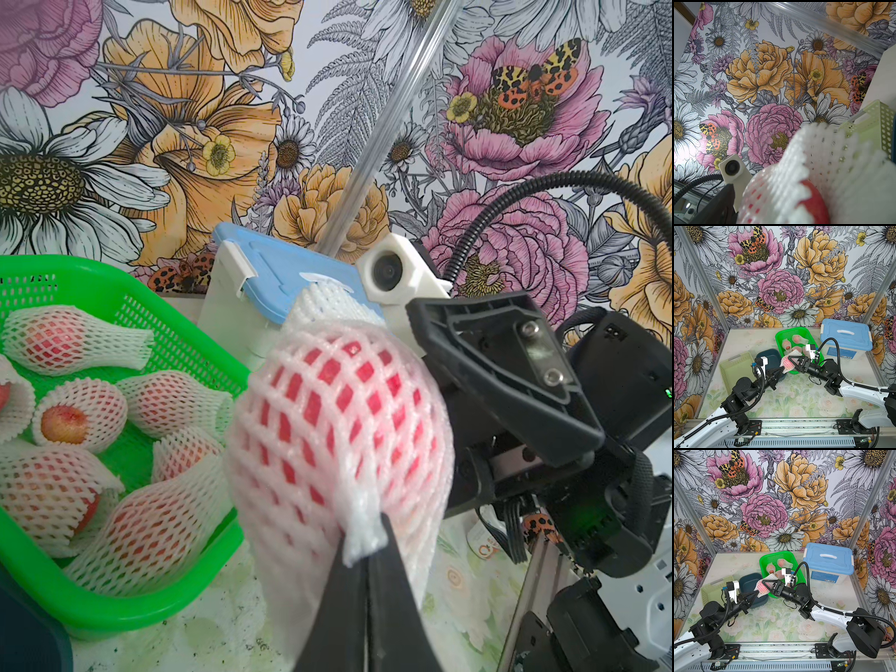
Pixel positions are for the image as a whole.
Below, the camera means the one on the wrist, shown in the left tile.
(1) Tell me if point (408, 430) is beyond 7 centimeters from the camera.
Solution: Yes.
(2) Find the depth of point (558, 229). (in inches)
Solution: Around 25.6 inches.
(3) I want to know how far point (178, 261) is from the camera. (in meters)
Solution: Around 0.726 meters.
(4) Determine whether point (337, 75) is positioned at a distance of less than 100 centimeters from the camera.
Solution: Yes.
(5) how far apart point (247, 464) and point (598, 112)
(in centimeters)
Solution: Around 79.1 centimeters.
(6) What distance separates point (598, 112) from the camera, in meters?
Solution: Around 0.596 meters.
